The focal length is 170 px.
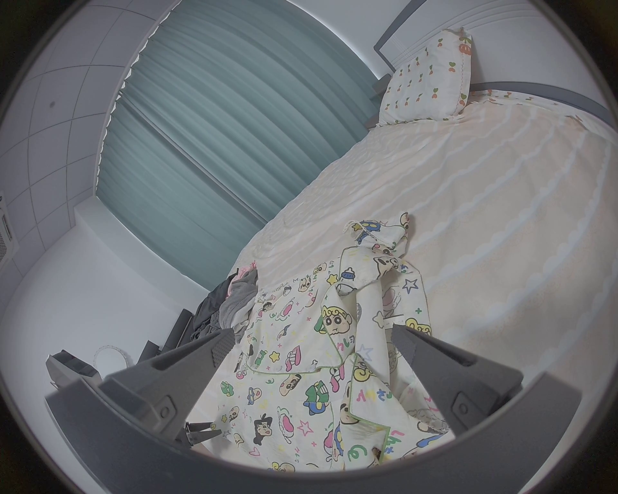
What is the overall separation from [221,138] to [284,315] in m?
1.61

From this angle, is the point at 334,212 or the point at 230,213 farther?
the point at 230,213

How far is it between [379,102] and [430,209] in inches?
56.99

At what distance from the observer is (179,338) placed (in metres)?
1.67

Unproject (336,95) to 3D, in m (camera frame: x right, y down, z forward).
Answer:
(0.232, -1.262, 1.074)

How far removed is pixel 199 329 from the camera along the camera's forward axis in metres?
0.69

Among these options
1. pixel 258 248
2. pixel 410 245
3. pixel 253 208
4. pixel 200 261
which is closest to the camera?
pixel 410 245

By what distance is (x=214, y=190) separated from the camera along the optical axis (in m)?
1.52

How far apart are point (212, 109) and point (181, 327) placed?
256.5 cm

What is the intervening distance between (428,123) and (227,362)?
42.10 inches

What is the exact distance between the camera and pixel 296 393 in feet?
0.70

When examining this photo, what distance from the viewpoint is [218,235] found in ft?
6.08

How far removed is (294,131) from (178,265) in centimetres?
238.5

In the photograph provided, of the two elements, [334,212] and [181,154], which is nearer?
[334,212]

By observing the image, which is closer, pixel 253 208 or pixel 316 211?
pixel 316 211

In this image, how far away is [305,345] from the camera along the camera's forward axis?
0.891 ft

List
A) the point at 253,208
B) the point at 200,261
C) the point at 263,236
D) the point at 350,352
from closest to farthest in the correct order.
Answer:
the point at 350,352 < the point at 263,236 < the point at 253,208 < the point at 200,261

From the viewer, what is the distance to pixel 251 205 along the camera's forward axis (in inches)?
64.22

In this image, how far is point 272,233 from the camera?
107.1 centimetres

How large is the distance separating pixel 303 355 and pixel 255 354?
170 millimetres

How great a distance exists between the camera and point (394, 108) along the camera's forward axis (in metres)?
0.63

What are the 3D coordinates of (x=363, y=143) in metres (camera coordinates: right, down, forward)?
(0.335, -0.633, 0.887)

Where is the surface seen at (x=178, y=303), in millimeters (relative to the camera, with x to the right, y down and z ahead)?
(-1854, 793, 1924)
